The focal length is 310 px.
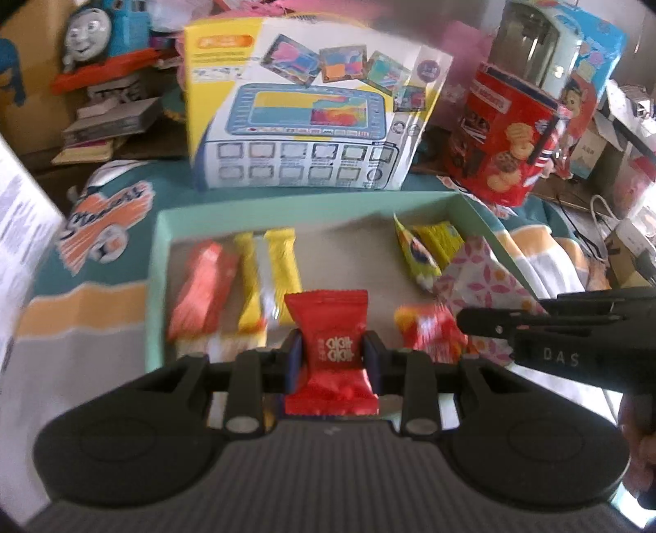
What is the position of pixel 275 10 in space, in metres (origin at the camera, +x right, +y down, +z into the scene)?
(-0.109, -0.492, 0.435)

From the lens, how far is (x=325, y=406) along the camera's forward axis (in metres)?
0.136

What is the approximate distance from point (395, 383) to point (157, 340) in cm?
20.0

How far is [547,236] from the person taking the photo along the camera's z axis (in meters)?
0.432

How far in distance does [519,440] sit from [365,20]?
26.14 inches

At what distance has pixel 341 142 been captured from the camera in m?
0.379

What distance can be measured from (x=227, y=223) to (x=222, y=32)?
0.695ft

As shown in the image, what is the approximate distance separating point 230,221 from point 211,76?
165mm

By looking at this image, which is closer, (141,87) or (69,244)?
(69,244)

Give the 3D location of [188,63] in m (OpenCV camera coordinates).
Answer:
(-0.152, -0.213, 0.249)

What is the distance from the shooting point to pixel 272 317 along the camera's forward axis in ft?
0.888

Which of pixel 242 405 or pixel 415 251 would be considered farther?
pixel 415 251

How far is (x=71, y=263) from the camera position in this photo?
274mm

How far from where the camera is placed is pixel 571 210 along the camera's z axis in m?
0.600

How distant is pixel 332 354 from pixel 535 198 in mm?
609

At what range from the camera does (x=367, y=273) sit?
0.337 m

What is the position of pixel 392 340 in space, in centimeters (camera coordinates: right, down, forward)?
(6.0, 7.6, 28.7)

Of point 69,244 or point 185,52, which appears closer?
point 185,52

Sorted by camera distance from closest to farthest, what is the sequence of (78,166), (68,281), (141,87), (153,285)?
(153,285) → (68,281) → (78,166) → (141,87)

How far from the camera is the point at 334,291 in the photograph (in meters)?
0.160

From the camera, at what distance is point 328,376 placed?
0.140 metres

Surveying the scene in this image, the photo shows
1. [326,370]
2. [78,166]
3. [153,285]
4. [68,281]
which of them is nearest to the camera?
[326,370]

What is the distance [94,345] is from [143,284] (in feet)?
0.282
